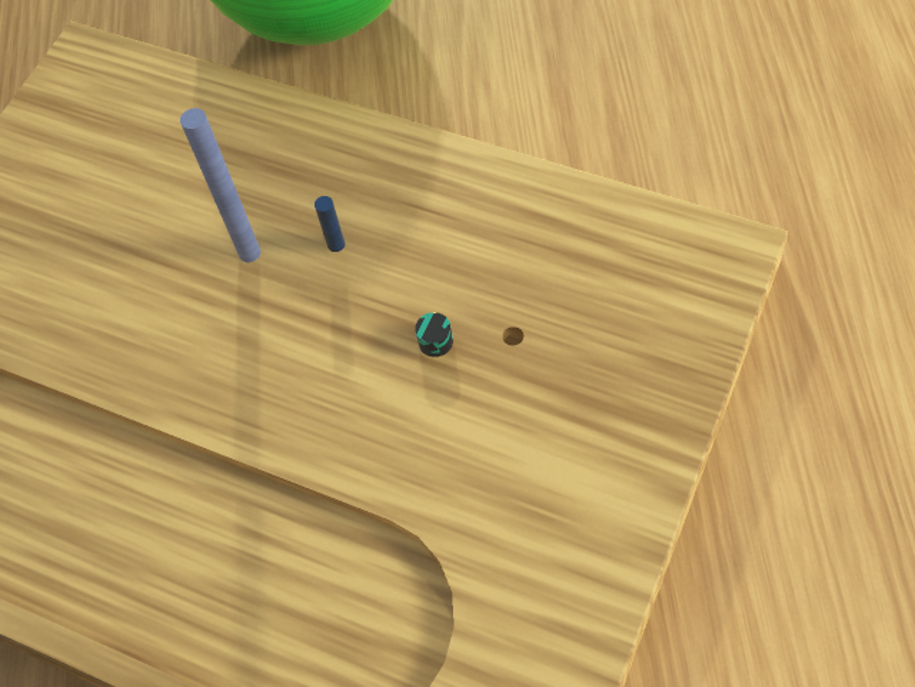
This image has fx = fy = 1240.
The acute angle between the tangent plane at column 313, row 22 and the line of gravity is 11°.
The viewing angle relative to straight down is 30°.
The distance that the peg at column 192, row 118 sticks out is 5 cm.
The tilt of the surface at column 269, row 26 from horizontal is 77°.
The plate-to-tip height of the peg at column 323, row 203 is 2 cm.
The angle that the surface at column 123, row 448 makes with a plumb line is 90°.
